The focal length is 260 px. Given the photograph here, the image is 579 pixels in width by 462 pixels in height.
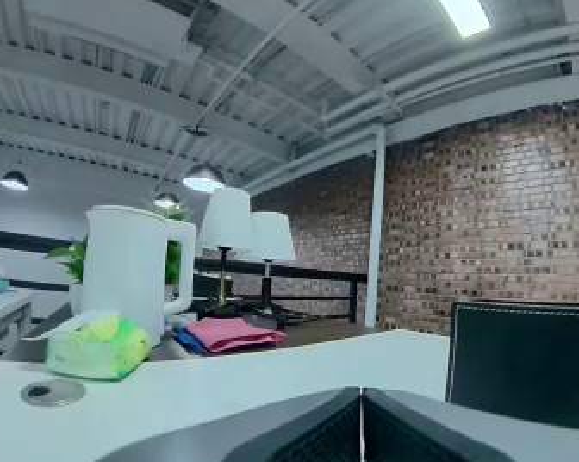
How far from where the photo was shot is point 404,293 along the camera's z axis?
1.939m

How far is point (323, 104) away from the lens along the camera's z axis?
2671 millimetres

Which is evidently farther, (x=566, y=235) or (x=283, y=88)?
(x=283, y=88)

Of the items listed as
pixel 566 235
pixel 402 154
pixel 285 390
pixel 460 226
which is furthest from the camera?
pixel 402 154

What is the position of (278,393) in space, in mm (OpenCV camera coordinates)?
(-20, 176, 258)

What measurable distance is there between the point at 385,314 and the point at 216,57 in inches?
107.05

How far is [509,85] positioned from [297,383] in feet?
8.288

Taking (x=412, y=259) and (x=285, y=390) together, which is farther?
(x=412, y=259)

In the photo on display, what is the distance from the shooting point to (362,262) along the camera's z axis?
2.416m

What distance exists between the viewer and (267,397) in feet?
0.814

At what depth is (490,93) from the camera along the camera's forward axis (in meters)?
1.610

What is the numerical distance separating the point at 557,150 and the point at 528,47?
77.9 cm

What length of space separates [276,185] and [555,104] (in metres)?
3.490

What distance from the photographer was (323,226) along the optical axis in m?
3.010

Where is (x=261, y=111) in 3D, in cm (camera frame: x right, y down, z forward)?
(-37.5, -141.8, 306.4)

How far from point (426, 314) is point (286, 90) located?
98.10 inches

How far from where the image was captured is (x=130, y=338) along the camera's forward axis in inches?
10.99

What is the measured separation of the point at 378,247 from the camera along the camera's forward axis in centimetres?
219.6

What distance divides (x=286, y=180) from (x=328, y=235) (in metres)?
1.247

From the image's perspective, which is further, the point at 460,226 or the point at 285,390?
the point at 460,226

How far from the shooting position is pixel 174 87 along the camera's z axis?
280.4 cm

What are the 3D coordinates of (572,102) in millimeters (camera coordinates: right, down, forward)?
(1926, -1019, 1075)

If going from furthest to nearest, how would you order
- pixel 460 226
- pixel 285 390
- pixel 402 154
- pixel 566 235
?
pixel 402 154 → pixel 460 226 → pixel 566 235 → pixel 285 390
